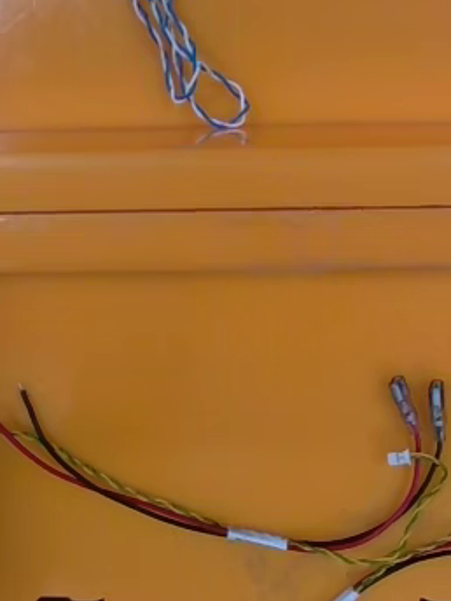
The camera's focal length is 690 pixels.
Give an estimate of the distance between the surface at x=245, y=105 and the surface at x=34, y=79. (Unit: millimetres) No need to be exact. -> The distance separating the surface at x=245, y=105 and the surface at x=34, y=79 is roughly 71 mm.
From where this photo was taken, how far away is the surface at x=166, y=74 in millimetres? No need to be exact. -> The surface at x=166, y=74 lies at roughly 226 mm from the camera.
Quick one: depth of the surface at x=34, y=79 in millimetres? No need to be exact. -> The estimated depth of the surface at x=34, y=79 from the camera is 231 mm.
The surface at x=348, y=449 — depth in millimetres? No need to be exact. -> Along the camera's viewing axis, the surface at x=348, y=449 is 258 mm out.
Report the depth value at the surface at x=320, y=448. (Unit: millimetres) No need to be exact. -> Seen from the camera, the surface at x=320, y=448 lies at a depth of 259 mm.
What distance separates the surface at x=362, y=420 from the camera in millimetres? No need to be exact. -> The surface at x=362, y=420 appears at a camera distance of 255 mm.
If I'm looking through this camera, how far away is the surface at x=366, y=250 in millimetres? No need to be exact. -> Seen from the camera, the surface at x=366, y=250 lies at a depth of 175 mm.
